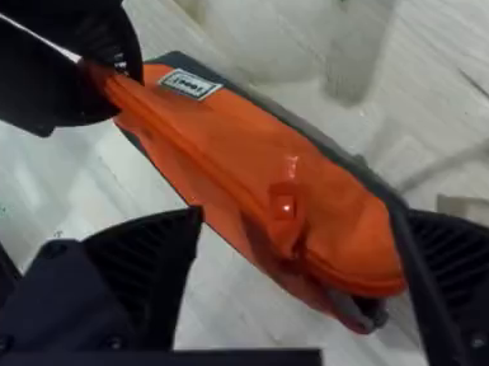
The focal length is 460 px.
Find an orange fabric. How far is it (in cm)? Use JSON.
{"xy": [294, 211], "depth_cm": 20.8}
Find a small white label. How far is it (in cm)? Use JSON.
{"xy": [180, 80], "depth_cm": 28.9}
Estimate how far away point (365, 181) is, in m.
0.280
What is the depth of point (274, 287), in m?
0.322
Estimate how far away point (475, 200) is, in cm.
26.5
